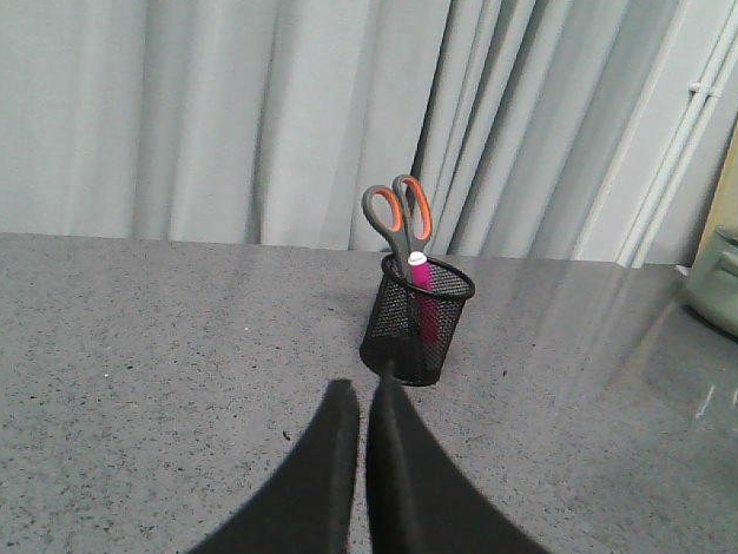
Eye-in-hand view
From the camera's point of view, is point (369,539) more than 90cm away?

No

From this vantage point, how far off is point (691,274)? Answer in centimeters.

96.1cm

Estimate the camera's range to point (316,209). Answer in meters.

0.731m

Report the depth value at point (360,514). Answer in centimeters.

38.3cm

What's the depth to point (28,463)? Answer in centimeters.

34.8cm

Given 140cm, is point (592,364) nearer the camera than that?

Yes

